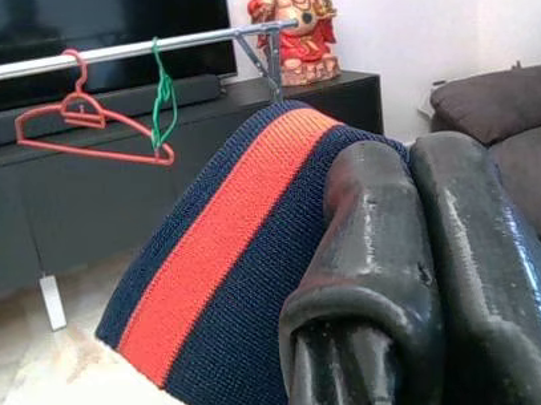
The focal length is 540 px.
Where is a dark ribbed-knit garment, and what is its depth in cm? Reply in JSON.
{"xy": [193, 310], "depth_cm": 10.0}
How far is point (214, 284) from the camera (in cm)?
10.1
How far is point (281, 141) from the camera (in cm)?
10.5
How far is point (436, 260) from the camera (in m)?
0.065
